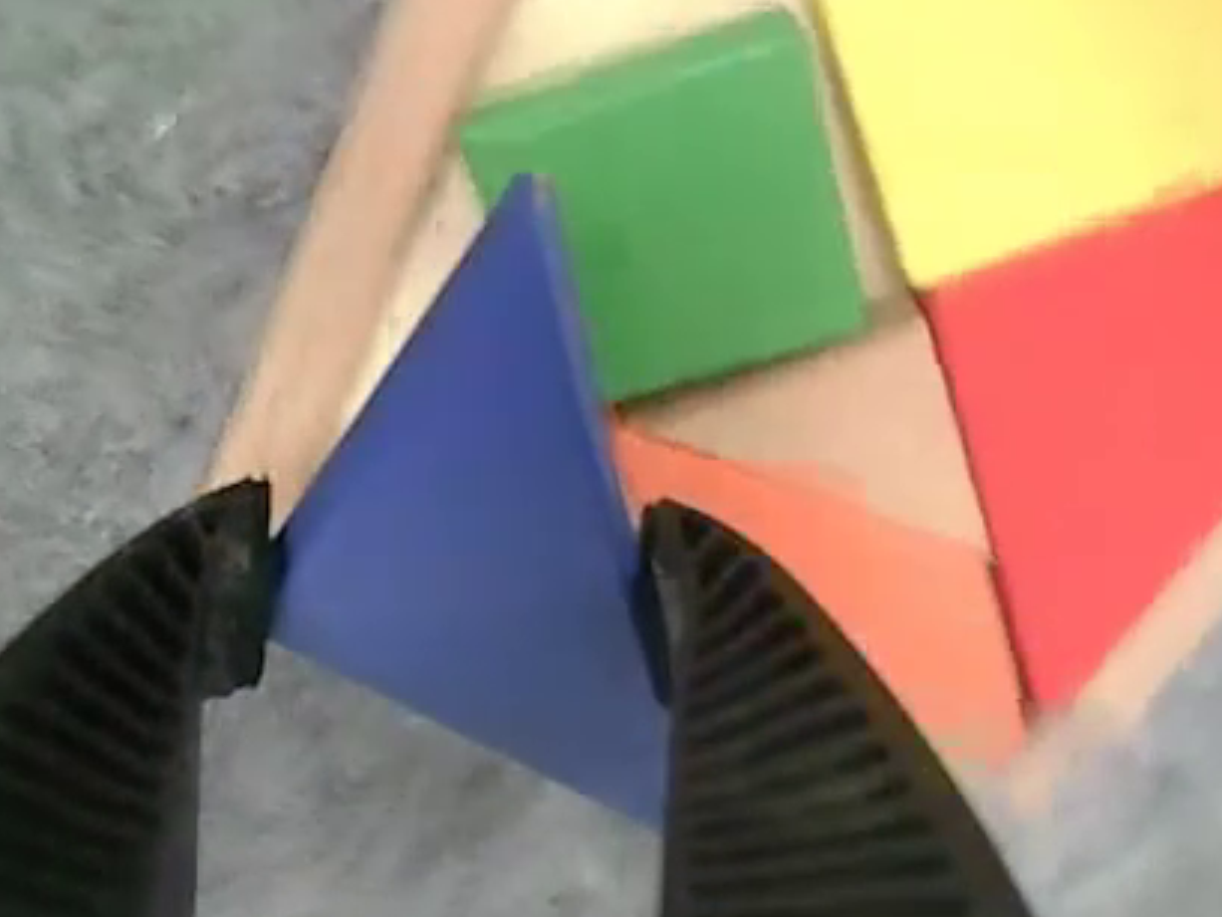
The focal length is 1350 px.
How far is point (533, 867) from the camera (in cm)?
21.0
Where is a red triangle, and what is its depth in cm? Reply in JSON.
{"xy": [1157, 347], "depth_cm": 15.8}
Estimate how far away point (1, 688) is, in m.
0.096
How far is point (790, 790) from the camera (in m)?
0.090
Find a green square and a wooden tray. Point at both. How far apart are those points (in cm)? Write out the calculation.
Green square: pixel (673, 201), depth ≈ 14.3 cm
Wooden tray: pixel (374, 243), depth ≈ 14.8 cm
Offset across the image ≈ 3.2 cm
Depth offset = 14.8 - 14.3 = 0.5 cm
Straight-line distance = sqrt(offset across the image^2 + depth offset^2) = sqrt(3.2^2 + 0.5^2) = 3.2 cm
